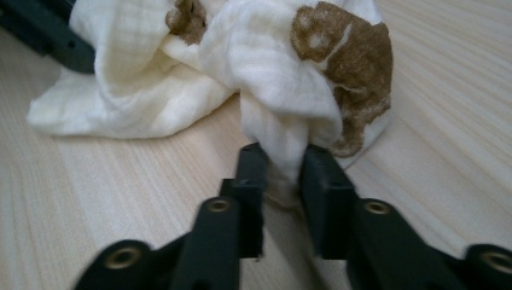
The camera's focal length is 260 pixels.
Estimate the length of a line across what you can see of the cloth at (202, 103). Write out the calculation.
Real size ≈ 17.5 cm
Edge pixels: (32, 103), (389, 103)
Size in pixels = 389 - 32 = 357 px
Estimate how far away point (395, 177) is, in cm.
11.4
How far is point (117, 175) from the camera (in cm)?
12.8
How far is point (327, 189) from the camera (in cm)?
6.8
